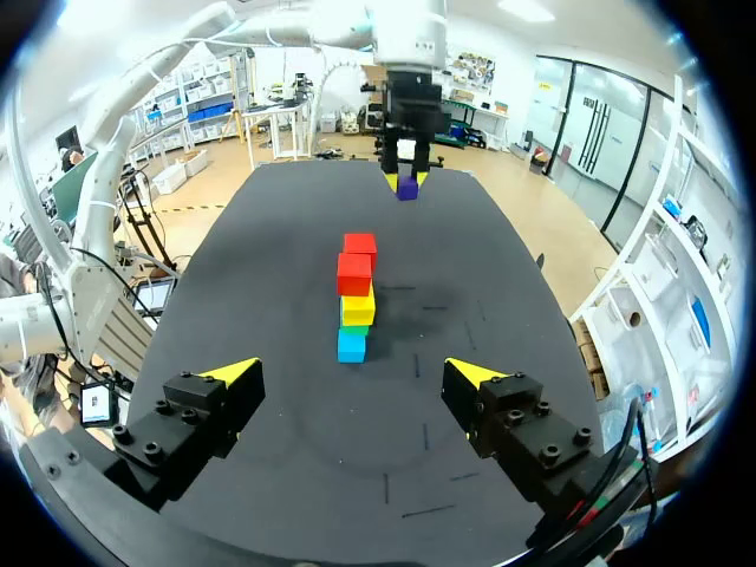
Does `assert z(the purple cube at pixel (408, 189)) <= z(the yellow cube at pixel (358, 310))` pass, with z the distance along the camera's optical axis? no
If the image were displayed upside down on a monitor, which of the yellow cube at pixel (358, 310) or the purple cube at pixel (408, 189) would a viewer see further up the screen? the yellow cube
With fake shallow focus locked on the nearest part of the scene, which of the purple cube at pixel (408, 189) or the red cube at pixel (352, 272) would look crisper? the red cube
